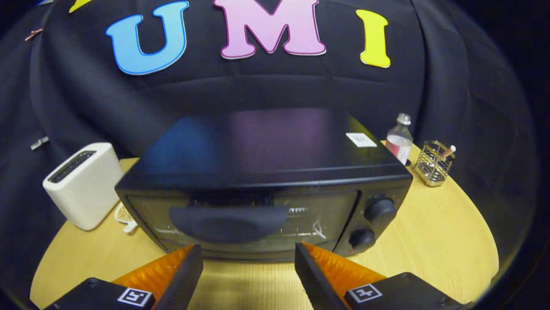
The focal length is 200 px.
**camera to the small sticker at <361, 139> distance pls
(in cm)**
23.9 cm

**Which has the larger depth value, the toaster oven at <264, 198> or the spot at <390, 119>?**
the spot at <390, 119>

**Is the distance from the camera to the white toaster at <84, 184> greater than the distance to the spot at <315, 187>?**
yes

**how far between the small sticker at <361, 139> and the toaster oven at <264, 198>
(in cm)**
15.3 cm

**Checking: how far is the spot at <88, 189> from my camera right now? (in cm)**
29.0 cm

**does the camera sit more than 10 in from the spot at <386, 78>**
yes

